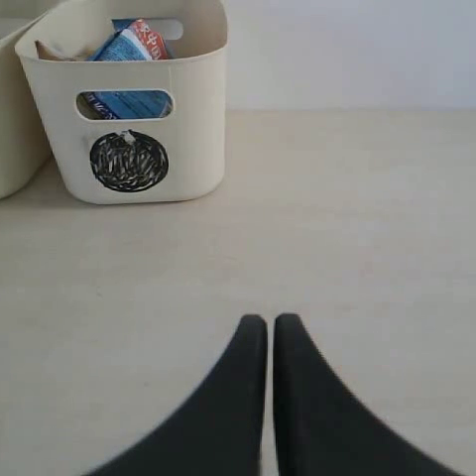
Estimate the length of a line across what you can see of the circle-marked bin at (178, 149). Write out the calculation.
True size ≈ 15.6 cm
Edge pixels: (37, 102), (224, 102)
Apparent size = 224 − 37 = 187 px
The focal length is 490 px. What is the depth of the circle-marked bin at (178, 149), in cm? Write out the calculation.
Distance = focal length × true size / apparent size = 490 × 15.6 / 187 = 40.9 cm
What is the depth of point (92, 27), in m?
0.566
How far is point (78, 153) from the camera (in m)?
0.430
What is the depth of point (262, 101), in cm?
65.7
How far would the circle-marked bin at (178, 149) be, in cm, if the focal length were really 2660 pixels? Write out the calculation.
Distance = focal length × true size / apparent size = 2660 × 15.6 / 187 = 221.9 cm
